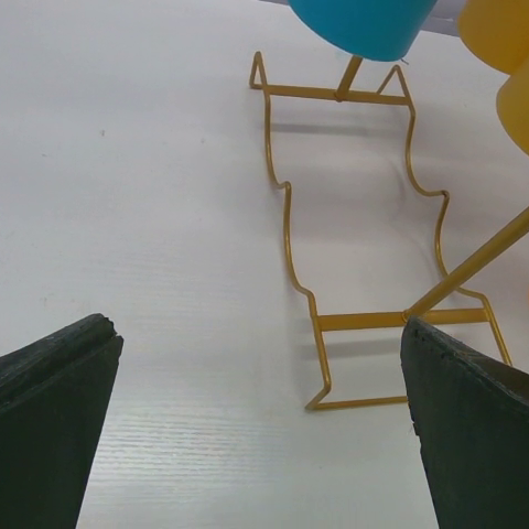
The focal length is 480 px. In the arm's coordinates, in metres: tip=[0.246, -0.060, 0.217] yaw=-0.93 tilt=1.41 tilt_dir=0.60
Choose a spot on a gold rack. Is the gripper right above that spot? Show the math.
Gold rack: pixel (367, 320)
Going straight down, the gripper lands at: (204, 442)
Offset right in the picture ≈ 0.109 m
Offset up in the picture ≈ 0.081 m
Picture right, in the arm's axes = (cos(yaw), sin(yaw)) = (cos(-0.93), sin(-0.93)) = (0.598, -0.802)
Picture up, in the arm's axes = (-sin(yaw), cos(yaw)) = (0.802, 0.598)
Move = offset right * picture right + offset up * picture up = 0.109 * (0.598, -0.802) + 0.081 * (0.802, 0.598) = (0.130, -0.039) m
Goal = tip + move = (0.246, -0.060) + (0.130, -0.039) = (0.376, -0.099) m
Distance to move = sqrt(0.130^2 + (-0.039)^2) = 0.136 m
Lined up (within 0.02 m)? 0.136 >= 0.02, so no
